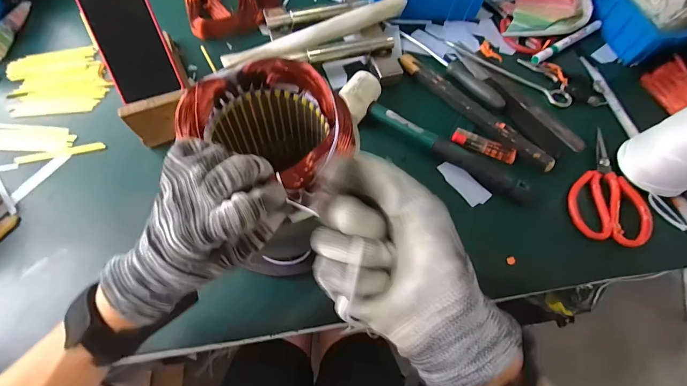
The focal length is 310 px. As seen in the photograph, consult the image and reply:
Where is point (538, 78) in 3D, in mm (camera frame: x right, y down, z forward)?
(303, -178, 492)

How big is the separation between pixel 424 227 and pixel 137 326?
216 mm

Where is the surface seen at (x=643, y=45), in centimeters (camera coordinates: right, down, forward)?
(45.2, -22.2, 47.8)

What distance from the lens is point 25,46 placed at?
518mm

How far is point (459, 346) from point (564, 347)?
1.013 metres

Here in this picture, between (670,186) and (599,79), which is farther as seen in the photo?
(599,79)

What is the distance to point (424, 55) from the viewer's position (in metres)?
0.520

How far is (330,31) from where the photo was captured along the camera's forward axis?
0.484 metres

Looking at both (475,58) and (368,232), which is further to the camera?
(475,58)

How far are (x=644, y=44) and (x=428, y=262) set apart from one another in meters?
0.576

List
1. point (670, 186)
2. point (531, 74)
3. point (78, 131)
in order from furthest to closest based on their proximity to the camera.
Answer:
point (531, 74) > point (78, 131) > point (670, 186)

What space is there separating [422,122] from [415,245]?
319mm

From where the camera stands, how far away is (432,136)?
1.363ft

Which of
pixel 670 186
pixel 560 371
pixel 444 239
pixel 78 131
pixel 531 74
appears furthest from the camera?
pixel 560 371

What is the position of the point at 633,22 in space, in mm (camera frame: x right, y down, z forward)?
(446, -262, 487)

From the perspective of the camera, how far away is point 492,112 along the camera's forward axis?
1.467ft

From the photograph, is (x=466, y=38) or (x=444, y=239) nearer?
(x=444, y=239)

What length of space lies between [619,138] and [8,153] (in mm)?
824

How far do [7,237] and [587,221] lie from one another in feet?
2.319

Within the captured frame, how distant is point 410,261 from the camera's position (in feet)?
0.554

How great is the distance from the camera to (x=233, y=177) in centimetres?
19.9

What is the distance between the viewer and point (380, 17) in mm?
505

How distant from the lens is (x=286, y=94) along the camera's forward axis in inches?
11.76
